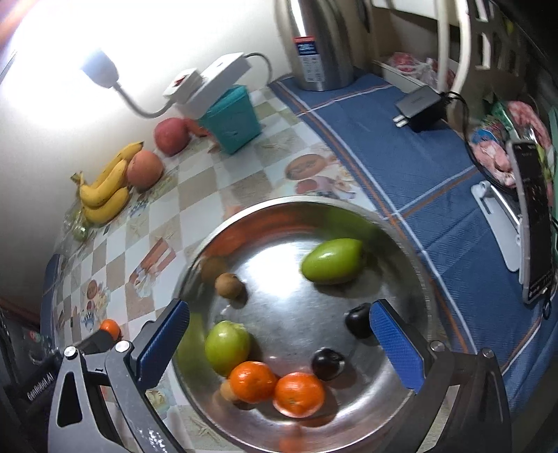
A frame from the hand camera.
Query: how far away is the brownish round fruit at pixel [228, 285] from the shiny steel bowl at pixel [382, 255]
A: 8 centimeters
B: 26 centimeters
C: 49 centimeters
D: 14 centimeters
Result: D
Query: how far away is pixel [368, 357] from pixel [220, 247]
A: 17 centimeters
B: 36 centimeters
Result: A
Query: how far away is pixel [240, 184] from pixel [142, 151]
A: 11 centimeters
B: 22 centimeters
Result: B
Query: how far away is pixel [354, 227] from pixel [329, 208]
A: 4 centimeters
B: 10 centimeters
C: 3 centimeters
D: 7 centimeters
Result: C
Query: Is distance camera to the shiny steel bowl at pixel [382, 255] smaller than 7 centimeters?
A: Yes
B: No
Result: B
